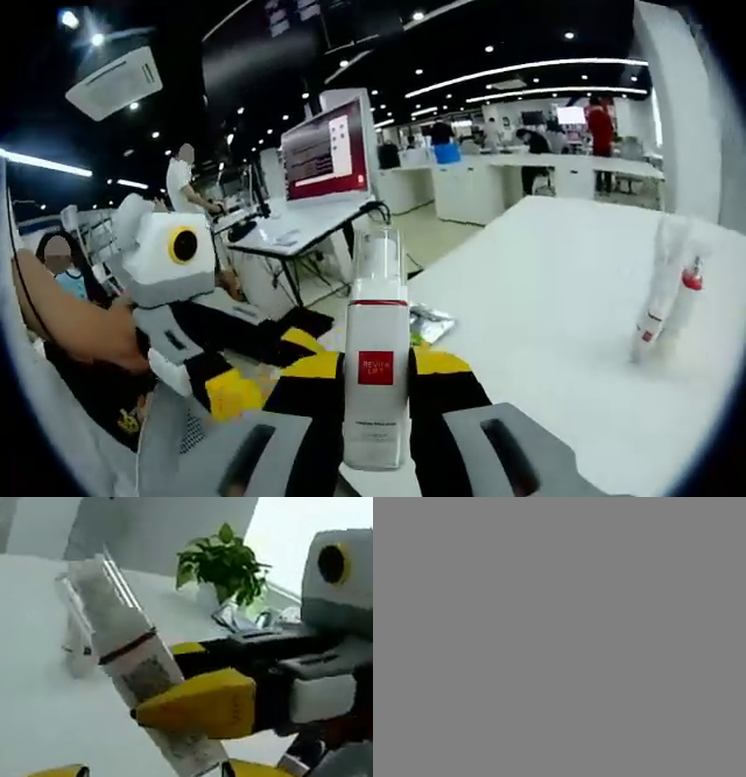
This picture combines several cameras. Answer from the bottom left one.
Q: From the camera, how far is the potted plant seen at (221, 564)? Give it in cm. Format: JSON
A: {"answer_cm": 116.6}
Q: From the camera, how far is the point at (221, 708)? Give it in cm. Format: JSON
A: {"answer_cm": 11.2}
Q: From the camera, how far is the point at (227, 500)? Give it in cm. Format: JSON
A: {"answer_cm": 255.8}
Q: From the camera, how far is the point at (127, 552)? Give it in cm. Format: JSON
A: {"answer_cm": 310.3}
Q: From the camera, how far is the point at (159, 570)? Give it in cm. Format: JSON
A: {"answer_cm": 294.3}
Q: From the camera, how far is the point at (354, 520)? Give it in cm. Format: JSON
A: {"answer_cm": 207.4}
